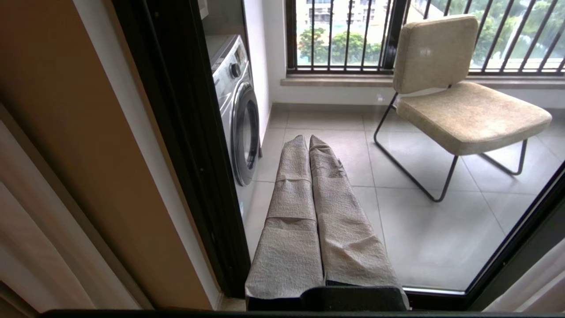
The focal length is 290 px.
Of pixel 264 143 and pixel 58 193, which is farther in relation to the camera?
pixel 264 143

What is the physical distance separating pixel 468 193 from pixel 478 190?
0.215 ft

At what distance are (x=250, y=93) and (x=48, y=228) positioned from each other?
92.3 cm

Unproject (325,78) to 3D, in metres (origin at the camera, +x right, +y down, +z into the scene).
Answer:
(0.296, -0.651, 2.074)

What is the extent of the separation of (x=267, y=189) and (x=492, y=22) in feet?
5.875

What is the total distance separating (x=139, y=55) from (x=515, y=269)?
1.153 meters

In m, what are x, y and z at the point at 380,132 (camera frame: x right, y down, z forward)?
(0.681, -0.248, 2.018)

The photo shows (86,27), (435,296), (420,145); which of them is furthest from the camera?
(420,145)

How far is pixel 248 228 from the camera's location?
1480 millimetres

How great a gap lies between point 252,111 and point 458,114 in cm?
107.0

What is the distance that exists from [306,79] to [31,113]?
1744 millimetres

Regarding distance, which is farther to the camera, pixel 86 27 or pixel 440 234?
pixel 440 234

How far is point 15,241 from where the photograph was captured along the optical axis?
60.6 cm

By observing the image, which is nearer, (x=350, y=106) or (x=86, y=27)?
(x=86, y=27)

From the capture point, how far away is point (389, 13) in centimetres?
185.9

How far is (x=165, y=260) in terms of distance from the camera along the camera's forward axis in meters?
0.855

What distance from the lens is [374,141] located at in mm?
1953

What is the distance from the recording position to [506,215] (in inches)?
57.81

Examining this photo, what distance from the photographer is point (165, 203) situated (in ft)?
2.272

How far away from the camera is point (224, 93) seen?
1.057 metres

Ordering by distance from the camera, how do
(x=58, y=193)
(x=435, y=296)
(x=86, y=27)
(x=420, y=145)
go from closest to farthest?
(x=86, y=27)
(x=58, y=193)
(x=435, y=296)
(x=420, y=145)

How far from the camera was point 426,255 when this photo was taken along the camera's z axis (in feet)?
4.377

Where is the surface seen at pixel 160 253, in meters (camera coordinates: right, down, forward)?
(-0.360, 0.249, 0.831)
